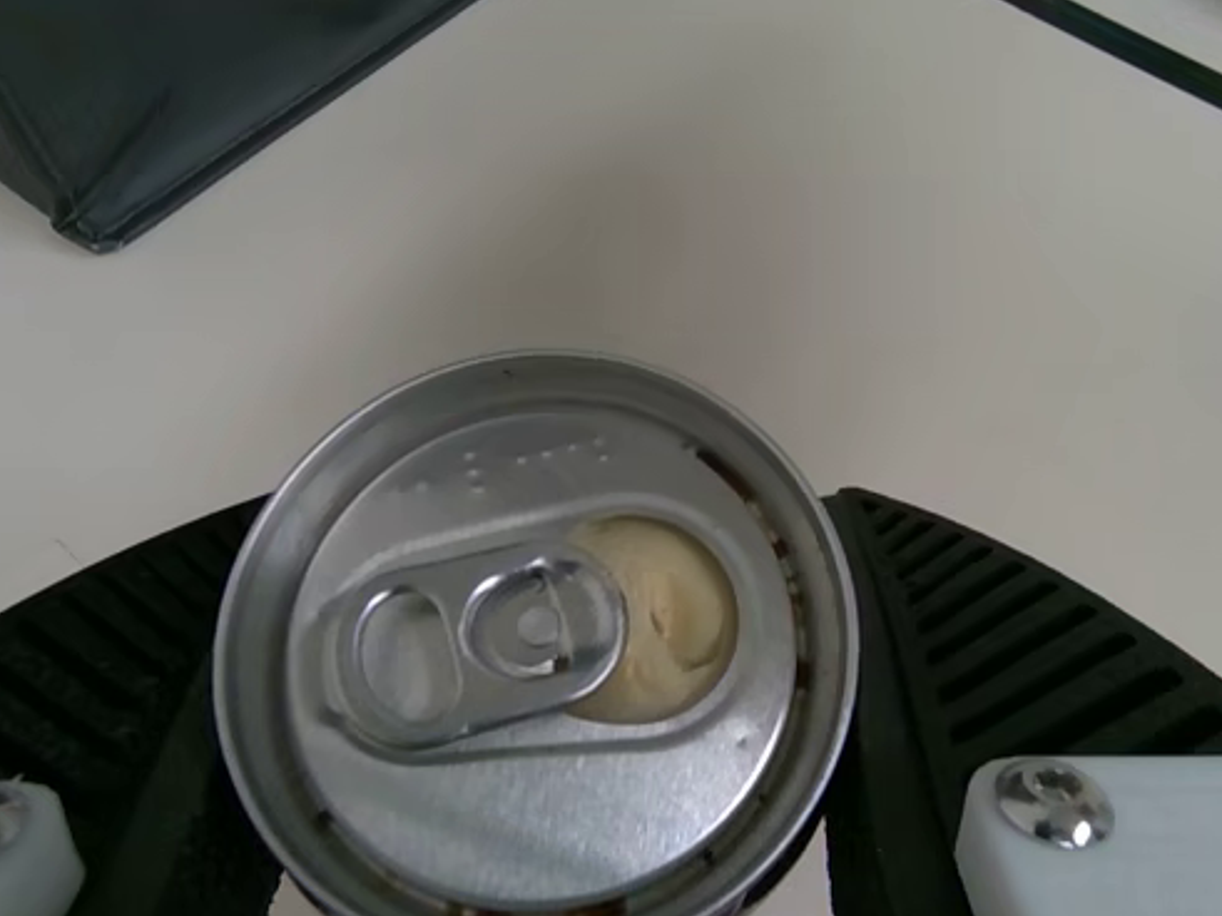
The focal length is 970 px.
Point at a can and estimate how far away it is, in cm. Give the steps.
Position in the image: (474, 785)
Opposite edges: (282, 489), (788, 847)
Size in the image = sqrt((788 - 282)**2 + (847 - 489)**2) = 620 px
Actual size ~ 5.7 cm
Distance = focal length * actual size / size in the image = 970 * 5.7 / 620 = 8.9 cm
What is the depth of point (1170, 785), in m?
0.069
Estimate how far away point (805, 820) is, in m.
0.083
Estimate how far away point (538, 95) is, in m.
0.301
